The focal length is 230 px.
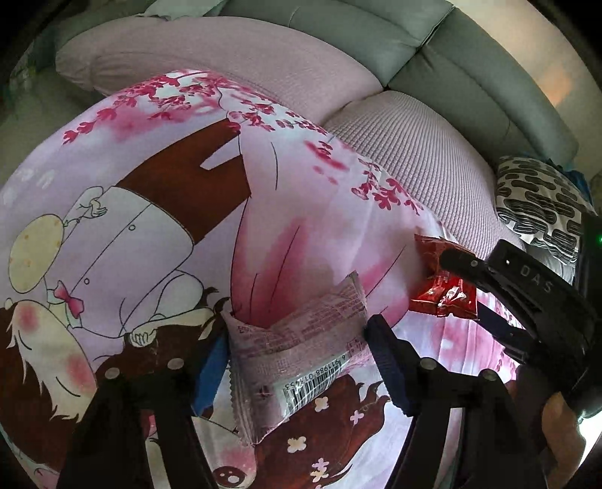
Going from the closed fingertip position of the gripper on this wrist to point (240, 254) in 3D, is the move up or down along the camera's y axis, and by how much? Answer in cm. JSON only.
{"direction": "up", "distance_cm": 3.7}

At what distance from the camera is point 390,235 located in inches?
7.68

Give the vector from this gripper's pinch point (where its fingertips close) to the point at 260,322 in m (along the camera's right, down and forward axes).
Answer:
(-0.022, 0.002, -0.003)

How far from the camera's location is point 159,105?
158 mm

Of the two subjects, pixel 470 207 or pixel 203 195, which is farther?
pixel 470 207

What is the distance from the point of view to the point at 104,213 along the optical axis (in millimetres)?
106

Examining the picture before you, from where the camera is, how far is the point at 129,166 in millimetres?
124

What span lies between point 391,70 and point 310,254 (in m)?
0.773

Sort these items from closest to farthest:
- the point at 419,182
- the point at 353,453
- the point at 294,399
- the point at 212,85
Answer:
the point at 294,399, the point at 353,453, the point at 212,85, the point at 419,182

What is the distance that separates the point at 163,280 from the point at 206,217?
0.047 m

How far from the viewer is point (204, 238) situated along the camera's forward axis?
129 mm

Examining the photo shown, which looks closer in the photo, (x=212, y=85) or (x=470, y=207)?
(x=212, y=85)

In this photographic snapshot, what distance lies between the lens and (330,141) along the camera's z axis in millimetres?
228

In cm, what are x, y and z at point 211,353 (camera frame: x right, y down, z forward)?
(-3.4, 3.6, 7.9)

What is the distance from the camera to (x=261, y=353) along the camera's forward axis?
9.9 centimetres

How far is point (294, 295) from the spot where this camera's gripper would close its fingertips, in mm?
16

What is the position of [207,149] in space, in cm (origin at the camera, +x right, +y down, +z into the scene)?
(-7.2, -8.5, 15.5)

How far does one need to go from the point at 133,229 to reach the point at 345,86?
1.594 ft

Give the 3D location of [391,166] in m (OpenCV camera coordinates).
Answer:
(0.119, -0.120, 0.266)

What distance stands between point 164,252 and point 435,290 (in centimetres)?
19.7

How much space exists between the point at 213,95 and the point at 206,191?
0.472 feet

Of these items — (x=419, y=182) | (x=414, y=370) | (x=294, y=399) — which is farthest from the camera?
(x=419, y=182)

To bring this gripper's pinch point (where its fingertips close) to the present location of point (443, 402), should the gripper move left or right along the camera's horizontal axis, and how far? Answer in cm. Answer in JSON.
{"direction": "right", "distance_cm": 4.3}

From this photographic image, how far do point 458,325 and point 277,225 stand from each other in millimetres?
200

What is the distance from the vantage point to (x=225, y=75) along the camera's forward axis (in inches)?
10.14

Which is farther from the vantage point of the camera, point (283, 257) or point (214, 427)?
point (283, 257)

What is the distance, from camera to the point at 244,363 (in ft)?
0.311
